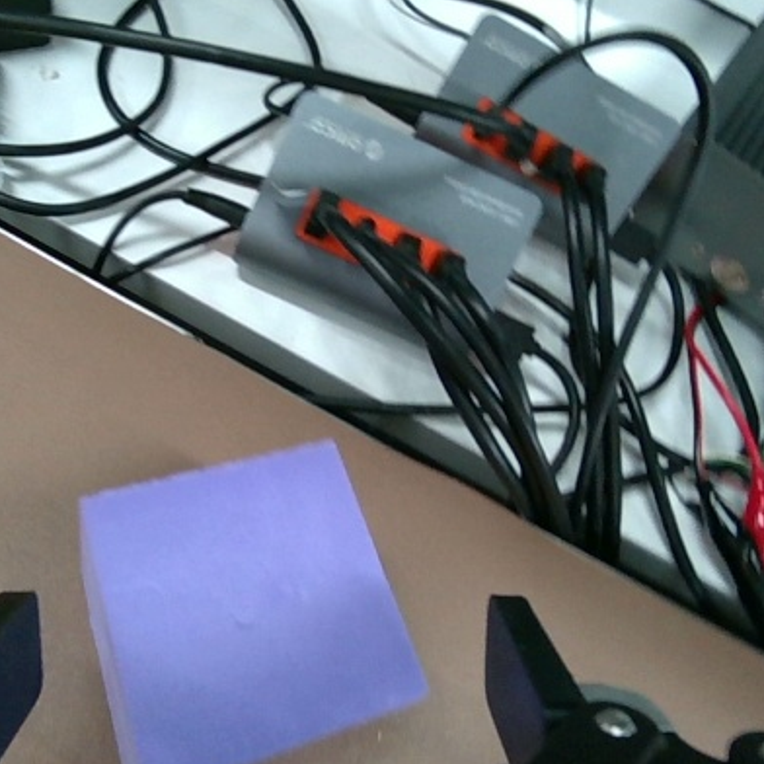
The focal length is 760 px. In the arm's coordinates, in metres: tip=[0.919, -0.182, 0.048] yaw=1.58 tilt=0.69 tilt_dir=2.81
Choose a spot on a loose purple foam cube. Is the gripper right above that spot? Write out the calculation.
Loose purple foam cube: at (248, 638)
Going straight down, the gripper lands at: (262, 636)
Offset right in the picture ≈ -0.005 m
Offset up in the picture ≈ -0.003 m
Picture right, in the arm's axes = (cos(yaw), sin(yaw)) = (cos(1.58), sin(1.58)) = (-0.009, 1.000)
Picture up, in the arm's axes = (-sin(yaw), cos(yaw)) = (-1.000, -0.009)
Move = offset right × picture right + offset up × picture up = -0.005 × (-0.009, 1.000) + (-0.003) × (-1.000, -0.009) = (0.003, -0.005) m
Target = tip + move = (0.919, -0.182) + (0.003, -0.005) = (0.922, -0.187) m
Distance to move = √(0.003² + (-0.005)²) = 0.006 m
Lined up (within 0.02 m)? 0.006 < 0.02, so yes
